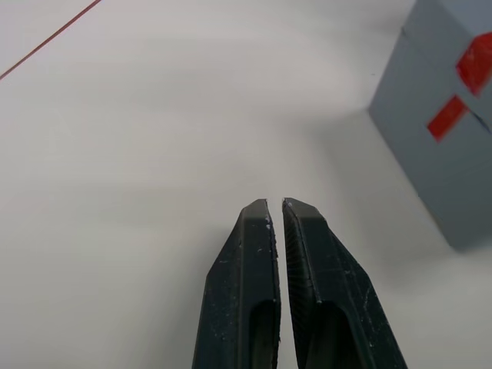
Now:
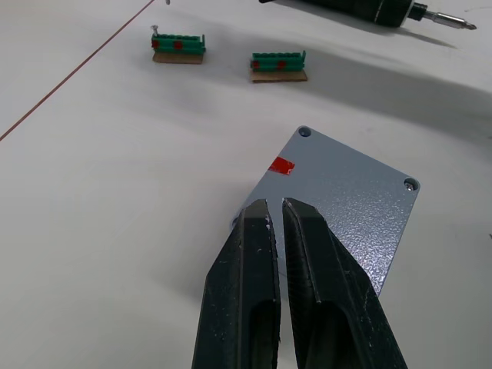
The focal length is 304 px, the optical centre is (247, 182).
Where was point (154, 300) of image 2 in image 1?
hidden
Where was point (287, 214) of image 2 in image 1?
on the gripper
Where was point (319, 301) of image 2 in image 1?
on the gripper
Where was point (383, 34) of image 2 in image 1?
out of view
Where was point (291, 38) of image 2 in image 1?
out of view
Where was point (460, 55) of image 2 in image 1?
out of view
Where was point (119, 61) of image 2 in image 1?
out of view
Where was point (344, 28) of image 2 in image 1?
out of view
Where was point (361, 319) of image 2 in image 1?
on the gripper
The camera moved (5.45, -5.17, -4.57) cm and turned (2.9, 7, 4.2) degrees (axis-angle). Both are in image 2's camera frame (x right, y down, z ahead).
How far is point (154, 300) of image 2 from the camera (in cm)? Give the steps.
Match in image 1: hidden, so can't triangulate
Depth ≈ 16.7 cm
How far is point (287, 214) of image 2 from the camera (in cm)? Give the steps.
Match in image 1: it moves with the camera, so can't triangulate
Depth ≈ 8.6 cm
